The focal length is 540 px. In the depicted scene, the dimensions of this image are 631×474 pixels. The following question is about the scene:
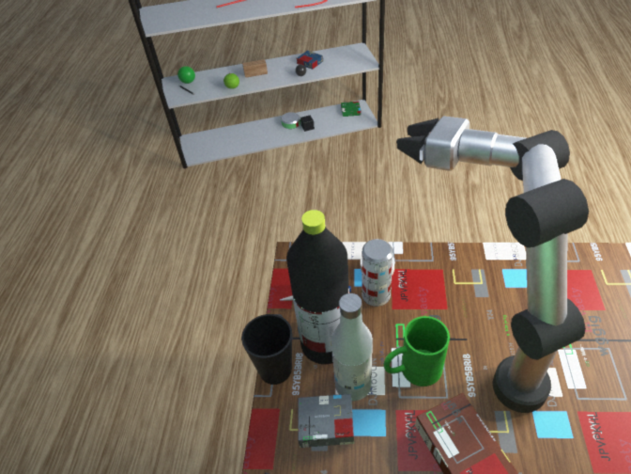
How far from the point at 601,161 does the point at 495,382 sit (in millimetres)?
1667

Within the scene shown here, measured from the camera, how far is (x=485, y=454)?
0.756 metres

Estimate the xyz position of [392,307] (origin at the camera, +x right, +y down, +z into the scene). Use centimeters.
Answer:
(14.3, 12.9, 98.3)

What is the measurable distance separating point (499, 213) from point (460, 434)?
1348 millimetres

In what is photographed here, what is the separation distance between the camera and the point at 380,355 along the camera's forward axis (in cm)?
91.9

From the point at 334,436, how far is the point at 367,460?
62mm

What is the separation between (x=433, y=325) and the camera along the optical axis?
853mm

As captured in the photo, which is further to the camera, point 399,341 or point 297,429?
point 399,341

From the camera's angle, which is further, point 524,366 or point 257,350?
point 257,350

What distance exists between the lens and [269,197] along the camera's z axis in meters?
2.123

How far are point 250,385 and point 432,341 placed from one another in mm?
845

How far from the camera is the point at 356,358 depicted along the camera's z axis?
768 millimetres

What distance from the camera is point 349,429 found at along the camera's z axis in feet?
2.648

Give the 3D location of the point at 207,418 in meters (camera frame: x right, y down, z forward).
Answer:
(-0.299, 0.509, 1.534)

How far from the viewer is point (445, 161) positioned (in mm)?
888

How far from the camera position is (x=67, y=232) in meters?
2.067

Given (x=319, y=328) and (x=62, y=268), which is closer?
(x=319, y=328)
